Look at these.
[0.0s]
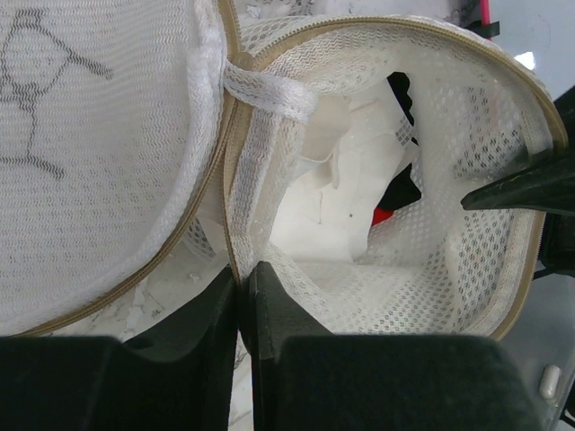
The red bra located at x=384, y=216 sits two hundred forty-three millimetres from the camera.
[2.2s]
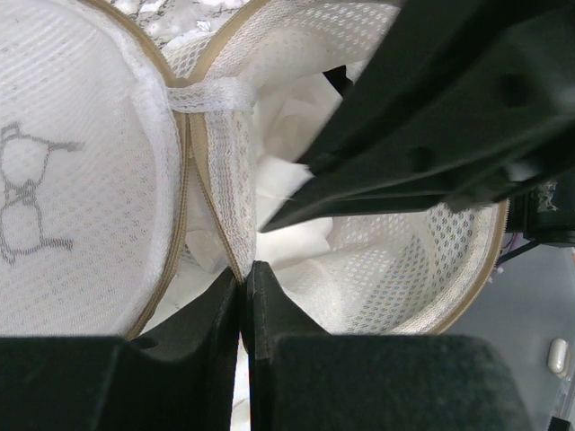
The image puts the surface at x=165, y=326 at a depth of eighty-three millimetres.
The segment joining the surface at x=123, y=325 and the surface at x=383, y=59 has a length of one hundred sixteen millimetres.
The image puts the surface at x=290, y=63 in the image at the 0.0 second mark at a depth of one hundred thirty-nine millimetres.
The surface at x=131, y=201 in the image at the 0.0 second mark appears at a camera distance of one hundred thirty-seven millimetres.
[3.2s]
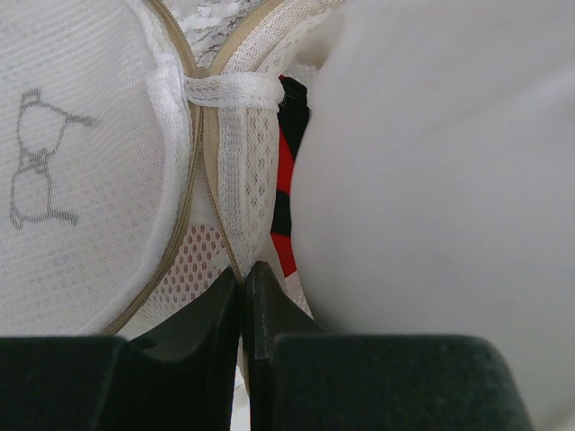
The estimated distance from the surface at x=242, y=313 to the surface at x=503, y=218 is seventy-three millimetres.
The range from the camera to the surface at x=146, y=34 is one hundred thirty millimetres.
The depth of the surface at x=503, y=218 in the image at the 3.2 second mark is one hundred seven millimetres.
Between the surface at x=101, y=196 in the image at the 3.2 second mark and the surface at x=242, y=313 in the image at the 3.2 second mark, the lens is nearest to the surface at x=242, y=313 in the image at the 3.2 second mark.
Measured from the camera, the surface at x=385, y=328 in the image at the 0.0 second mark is one hundred ninety-two millimetres away.
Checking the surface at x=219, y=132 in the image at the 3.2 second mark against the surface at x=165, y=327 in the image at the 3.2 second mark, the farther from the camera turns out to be the surface at x=219, y=132 in the image at the 3.2 second mark.
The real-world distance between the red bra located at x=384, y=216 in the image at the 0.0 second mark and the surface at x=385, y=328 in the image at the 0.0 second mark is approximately seventy-five millimetres.
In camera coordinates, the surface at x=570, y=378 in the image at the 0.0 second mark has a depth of eight hundred thirty-five millimetres.
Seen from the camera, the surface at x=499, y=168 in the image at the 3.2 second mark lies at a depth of one hundred eight millimetres.
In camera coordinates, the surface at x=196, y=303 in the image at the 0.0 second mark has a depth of ninety-seven millimetres.
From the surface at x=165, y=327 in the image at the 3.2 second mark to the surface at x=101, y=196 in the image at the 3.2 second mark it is seventy-eight millimetres.
